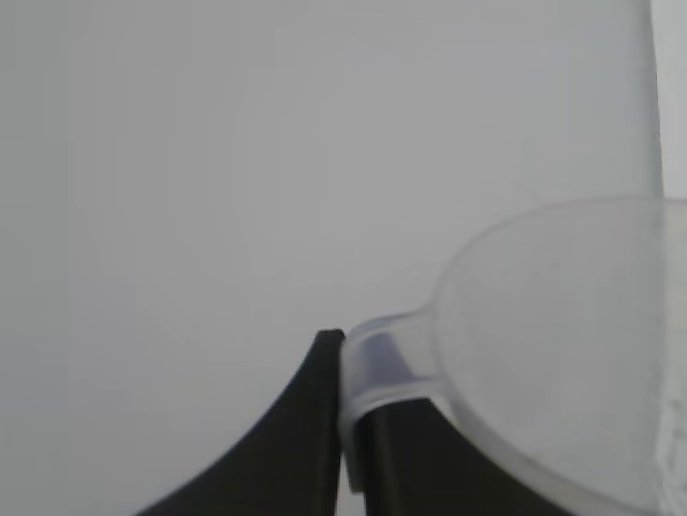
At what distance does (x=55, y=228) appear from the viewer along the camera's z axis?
16.98 inches

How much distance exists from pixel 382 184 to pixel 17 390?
0.322 metres

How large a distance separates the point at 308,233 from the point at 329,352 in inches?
13.08

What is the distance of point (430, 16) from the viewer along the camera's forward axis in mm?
449

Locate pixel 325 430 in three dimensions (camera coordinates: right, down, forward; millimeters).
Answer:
(-4, 27, 81)

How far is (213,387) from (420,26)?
330 mm

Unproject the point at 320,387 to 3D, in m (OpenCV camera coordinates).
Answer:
(-0.005, 0.024, 0.094)

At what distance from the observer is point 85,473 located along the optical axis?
1.401ft

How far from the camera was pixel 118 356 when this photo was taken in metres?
0.431

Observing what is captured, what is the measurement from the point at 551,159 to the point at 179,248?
302mm

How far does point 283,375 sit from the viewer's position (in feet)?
1.429

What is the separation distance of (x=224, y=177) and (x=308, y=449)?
0.381m

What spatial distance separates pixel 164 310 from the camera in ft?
1.421

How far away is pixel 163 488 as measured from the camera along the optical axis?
428 millimetres

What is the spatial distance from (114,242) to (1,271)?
87 mm

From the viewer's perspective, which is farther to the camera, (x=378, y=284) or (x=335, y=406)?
(x=378, y=284)

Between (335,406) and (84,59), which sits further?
(84,59)

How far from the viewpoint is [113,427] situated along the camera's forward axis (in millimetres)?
430

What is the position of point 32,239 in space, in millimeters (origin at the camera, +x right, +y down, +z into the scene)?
(-245, -4, 431)

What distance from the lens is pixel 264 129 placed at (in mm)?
439

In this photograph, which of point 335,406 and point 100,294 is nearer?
point 335,406
